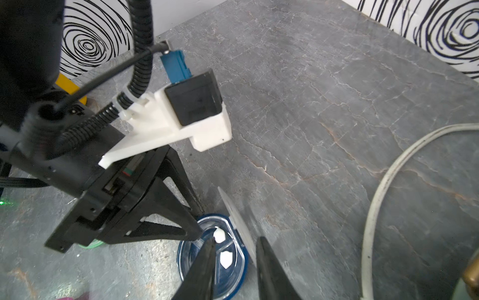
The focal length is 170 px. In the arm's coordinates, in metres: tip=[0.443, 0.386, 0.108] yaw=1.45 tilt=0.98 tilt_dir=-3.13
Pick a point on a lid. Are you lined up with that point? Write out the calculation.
Lid: pixel (232, 261)
Spot straight below the gripper: (251, 246)
Offset right in the image ~ -0.020 m
Offset up in the image ~ -0.012 m
Image right, in the arm's axes = (cos(yaw), sin(yaw)) = (cos(1.45), sin(1.45)) = (0.121, 0.993)
Image up, in the arm's axes = (-sin(yaw), cos(yaw)) = (-0.993, 0.121)
Move = offset right * image right + offset up * image up = -0.020 * (0.121, 0.993) + (-0.012) * (-0.993, 0.121) = (0.009, -0.021) m
New position = tip + move = (0.443, 0.386) + (0.009, -0.021) = (0.452, 0.365) m
Length of the move = sqrt(0.009**2 + (-0.021)**2) = 0.023 m
Lined up (within 0.02 m)? 0.023 >= 0.02, so no
